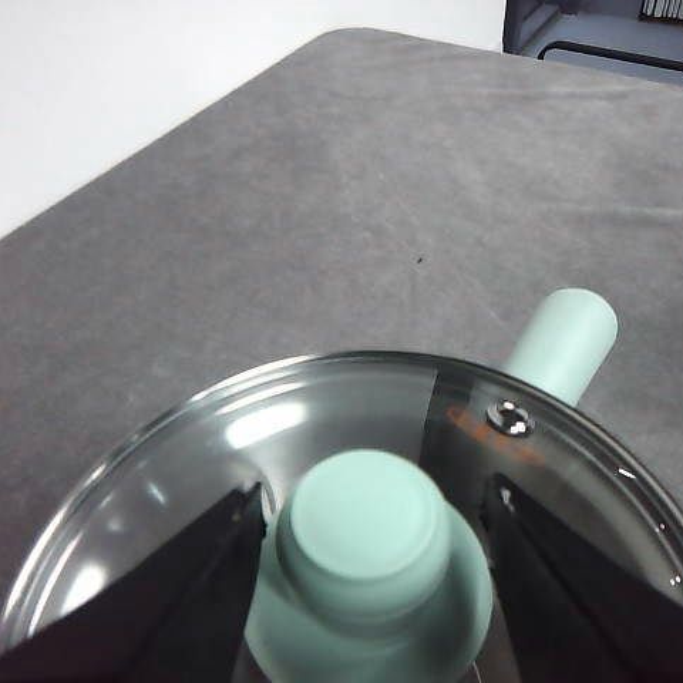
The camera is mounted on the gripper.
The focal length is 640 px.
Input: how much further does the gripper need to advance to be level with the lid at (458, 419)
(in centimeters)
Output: About 6.2 cm, forward only.
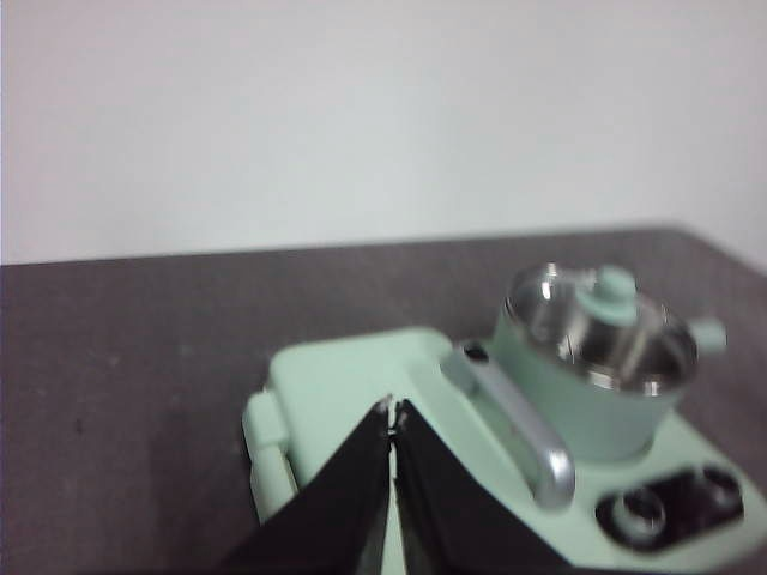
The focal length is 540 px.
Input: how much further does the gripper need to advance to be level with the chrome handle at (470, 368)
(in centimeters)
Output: About 25.0 cm, forward only.
